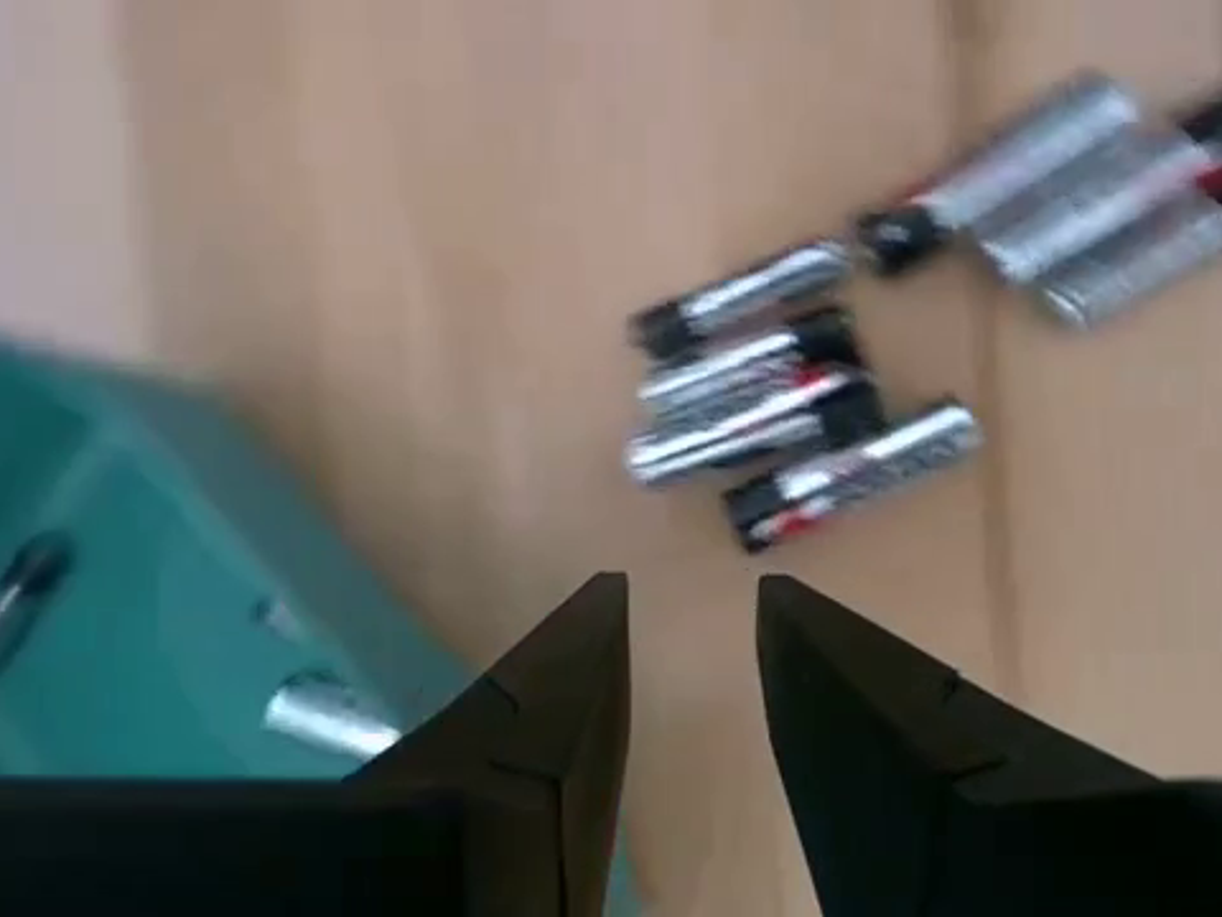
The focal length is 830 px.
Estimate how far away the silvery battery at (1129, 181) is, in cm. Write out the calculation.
True size ≈ 1.4 cm
Opposite edges: (1107, 141), (1147, 213)
Apparent size = √((1147 − 1107)² + (213 − 141)²) = 82 px
Distance = focal length × true size ÷ apparent size = 830 × 1.4 ÷ 82 = 14.2 cm
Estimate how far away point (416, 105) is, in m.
0.184
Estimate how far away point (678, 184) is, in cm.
17.2
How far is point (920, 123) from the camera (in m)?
0.160
